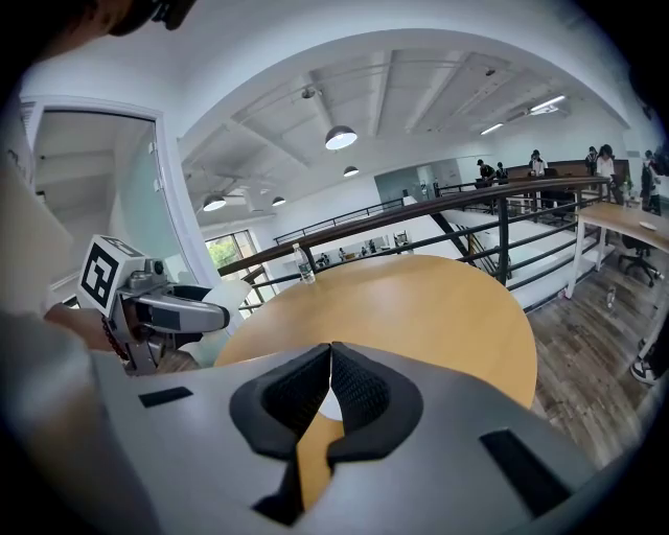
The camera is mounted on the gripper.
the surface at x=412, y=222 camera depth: 4996mm
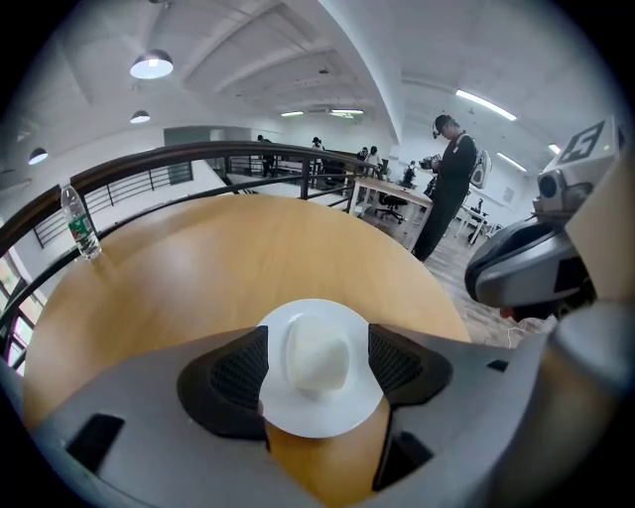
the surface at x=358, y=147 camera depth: 4933mm
